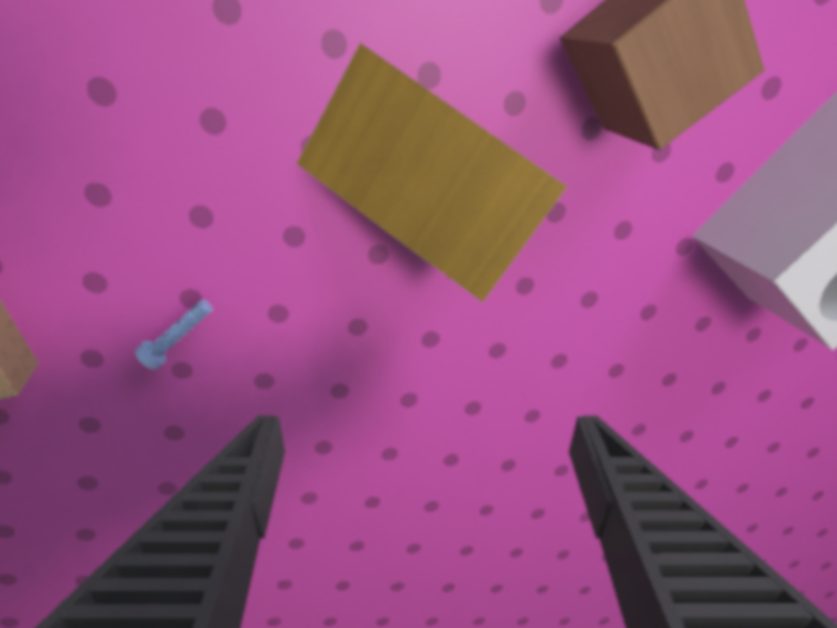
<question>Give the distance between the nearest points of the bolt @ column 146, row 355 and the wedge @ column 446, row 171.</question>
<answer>6.4 cm.</answer>
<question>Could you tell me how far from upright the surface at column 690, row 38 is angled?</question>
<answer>90 deg.</answer>
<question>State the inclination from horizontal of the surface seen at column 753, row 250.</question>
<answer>90 deg.</answer>
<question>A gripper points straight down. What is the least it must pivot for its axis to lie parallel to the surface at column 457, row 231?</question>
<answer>55 deg.</answer>
